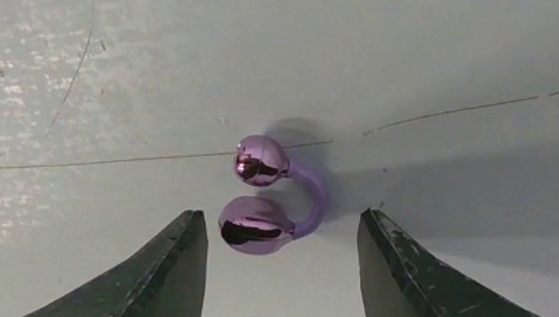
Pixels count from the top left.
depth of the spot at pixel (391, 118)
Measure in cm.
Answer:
13.6
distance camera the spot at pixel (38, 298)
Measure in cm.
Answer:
22.0
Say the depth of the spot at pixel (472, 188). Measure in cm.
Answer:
13.6
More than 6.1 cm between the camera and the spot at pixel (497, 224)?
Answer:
Yep
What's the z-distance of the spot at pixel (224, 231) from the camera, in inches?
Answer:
6.0
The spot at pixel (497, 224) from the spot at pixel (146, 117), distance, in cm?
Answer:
9.3
